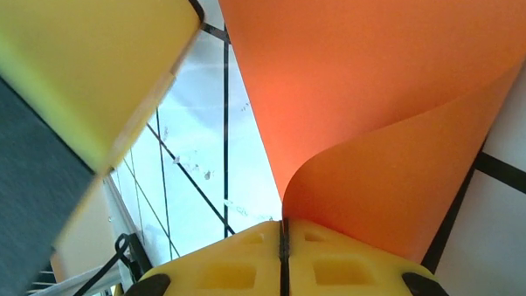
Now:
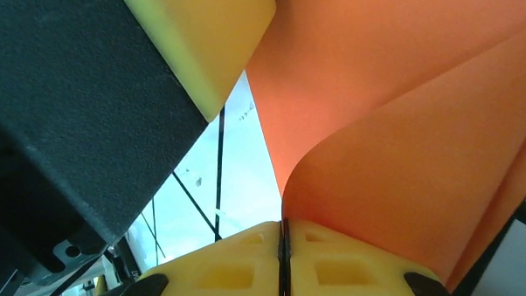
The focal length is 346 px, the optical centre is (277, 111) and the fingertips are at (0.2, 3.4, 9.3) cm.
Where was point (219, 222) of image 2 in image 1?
[228, 212]
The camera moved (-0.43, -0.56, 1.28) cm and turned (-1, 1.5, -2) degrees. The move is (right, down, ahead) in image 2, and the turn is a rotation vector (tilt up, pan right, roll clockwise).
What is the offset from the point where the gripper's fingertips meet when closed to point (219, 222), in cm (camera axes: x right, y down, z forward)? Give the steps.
Same point in image 1: (228, 212)
Lens distortion: small
With the camera's turn undone = (228, 212) rotated by (1, -1.5, 2) degrees = (216, 204)
Shift in y = 204 - 222 = -18 px
Pixels from centre = 204 - 111 = 93 px
Depth = (focal length * move down - pixels from centre * move ahead) / shift = (346 * (-0.56) - 93 * 1.28) / (-18) = (-193.76 - 119.04) / (-18) = -312.8 / (-18) = 17.4 cm
Right of the camera = (x - centre x) * depth / focal length = (219 - 277) * 17.4 / 346 = -2.9 cm
Down from the camera = (y - centre y) * depth / focal length = (222 - 111) * 17.4 / 346 = 5.6 cm
Offset = (right, down, depth) - fingertips = (-2.9, 5.6, 17.4) - (0.2, 3.4, 9.3) = (-3.1, 2.2, 8.1) cm
Would the fingertips close on that exact spot? no
